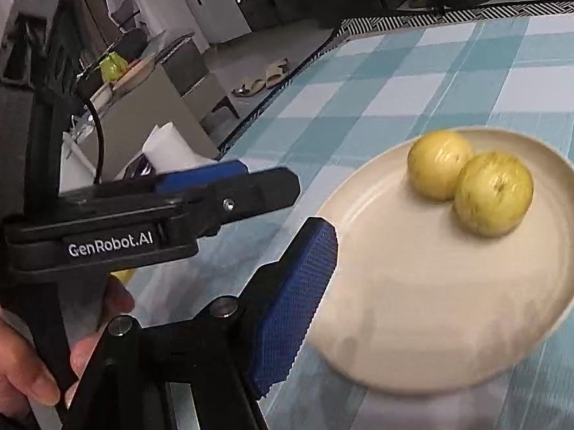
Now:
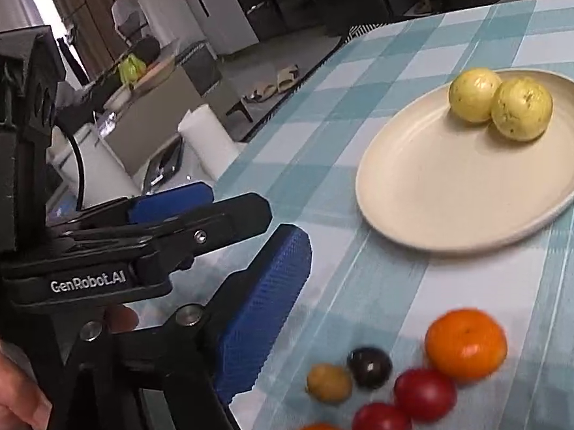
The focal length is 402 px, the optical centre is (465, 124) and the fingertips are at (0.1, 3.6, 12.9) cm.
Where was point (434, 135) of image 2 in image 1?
[391, 205]
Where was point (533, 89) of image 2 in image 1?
[507, 175]
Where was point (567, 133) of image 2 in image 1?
[550, 224]
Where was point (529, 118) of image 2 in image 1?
[500, 215]
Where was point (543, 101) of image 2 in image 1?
[519, 192]
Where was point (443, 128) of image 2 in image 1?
[403, 197]
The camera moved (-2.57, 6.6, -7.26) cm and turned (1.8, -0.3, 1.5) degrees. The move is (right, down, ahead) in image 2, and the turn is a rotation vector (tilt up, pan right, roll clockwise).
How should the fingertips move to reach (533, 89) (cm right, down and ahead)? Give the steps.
Match in image 1: (507, 175)
Lens distortion: small
Corrected for the turn = (507, 175) rotated by (-1.8, 0.3, -1.5) degrees = (511, 187)
Shift in y = 187 − 89 = 98 px
Pixels from centre = 187 − 124 = 63 px
Depth = (focal length × move down − pixels from centre × move ahead) ÷ shift = (402 × 6.6 − 63 × (-7.26)) ÷ 98 = (2653.2 − (-457.38)) ÷ 98 = 3110.58 ÷ 98 = 31.7 cm
Right of the camera = (x − centre x) × depth ÷ focal length = (533 − 465) × 31.7 ÷ 402 = 5.4 cm
Down from the camera = (y − centre y) × depth ÷ focal length = (89 − 124) × 31.7 ÷ 402 = -2.8 cm
From the fingertips = (right, down, depth) − fingertips = (5.4, -2.8, 31.7) − (0.1, 3.6, 12.9) = (5.3, -6.4, 18.8) cm
If I closed now, would that point be between the fingertips? no
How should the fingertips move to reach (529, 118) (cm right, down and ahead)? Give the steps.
Match in image 1: (500, 215)
Lens distortion: small
Corrected for the turn = (500, 215) rotated by (-1.8, 0.3, -1.5) degrees = (505, 227)
Shift in y = 227 − 118 = 109 px
Pixels from centre = 227 − 124 = 103 px
Depth = (focal length × move down − pixels from centre × move ahead) ÷ shift = (402 × 6.6 − 103 × (-7.26)) ÷ 109 = (2653.2 − (-747.78)) ÷ 109 = 3400.98 ÷ 109 = 31.2 cm
Right of the camera = (x − centre x) × depth ÷ focal length = (529 − 465) × 31.2 ÷ 402 = 5.0 cm
Down from the camera = (y − centre y) × depth ÷ focal length = (118 − 124) × 31.2 ÷ 402 = -0.5 cm
From the fingertips = (right, down, depth) − fingertips = (5.0, -0.5, 31.2) − (0.1, 3.6, 12.9) = (4.9, -4.1, 18.3) cm
If I closed now, would that point be between the fingertips? no
